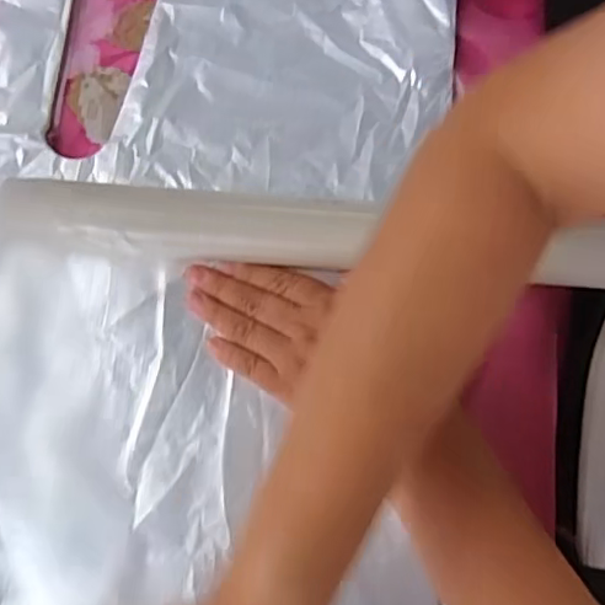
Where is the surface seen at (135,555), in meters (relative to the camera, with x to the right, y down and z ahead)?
(-0.088, 0.130, 0.376)

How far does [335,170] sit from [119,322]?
156mm

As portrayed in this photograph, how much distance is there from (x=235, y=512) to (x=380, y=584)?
0.083m

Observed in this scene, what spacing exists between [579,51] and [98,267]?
28.4cm

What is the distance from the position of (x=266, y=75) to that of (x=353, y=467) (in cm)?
26.7

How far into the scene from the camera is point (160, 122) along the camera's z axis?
1.376 ft

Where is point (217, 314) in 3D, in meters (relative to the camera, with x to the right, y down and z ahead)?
(-0.049, 0.005, 0.392)

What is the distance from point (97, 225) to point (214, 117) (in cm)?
10.1

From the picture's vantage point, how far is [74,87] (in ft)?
1.412

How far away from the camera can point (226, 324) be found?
390 mm

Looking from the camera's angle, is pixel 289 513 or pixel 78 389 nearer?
pixel 289 513

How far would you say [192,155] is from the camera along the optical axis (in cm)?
41.6

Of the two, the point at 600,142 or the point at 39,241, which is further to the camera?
the point at 39,241

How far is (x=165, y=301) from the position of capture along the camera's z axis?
40.3 cm

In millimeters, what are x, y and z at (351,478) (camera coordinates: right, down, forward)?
(17, 62, 255)

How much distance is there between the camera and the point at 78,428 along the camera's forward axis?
386mm

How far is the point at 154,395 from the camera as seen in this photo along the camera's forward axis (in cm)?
39.2

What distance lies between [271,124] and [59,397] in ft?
0.662

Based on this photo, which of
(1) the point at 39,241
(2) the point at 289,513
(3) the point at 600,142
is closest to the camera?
(3) the point at 600,142

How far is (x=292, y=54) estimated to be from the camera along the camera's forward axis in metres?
0.424

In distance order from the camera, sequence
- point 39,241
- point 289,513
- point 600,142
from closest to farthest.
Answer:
1. point 600,142
2. point 289,513
3. point 39,241

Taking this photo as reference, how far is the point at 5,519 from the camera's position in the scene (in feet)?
1.241
